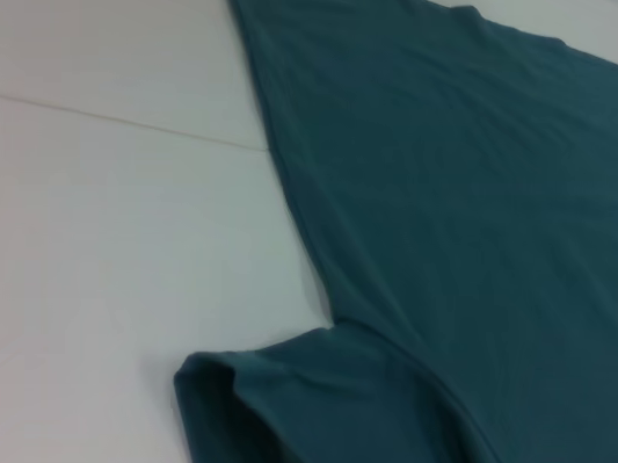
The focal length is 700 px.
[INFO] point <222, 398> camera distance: 235 millimetres
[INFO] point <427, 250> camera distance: 351 millimetres
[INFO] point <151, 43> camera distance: 408 millimetres
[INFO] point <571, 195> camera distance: 470 millimetres
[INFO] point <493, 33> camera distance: 668 millimetres
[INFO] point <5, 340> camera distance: 222 millimetres
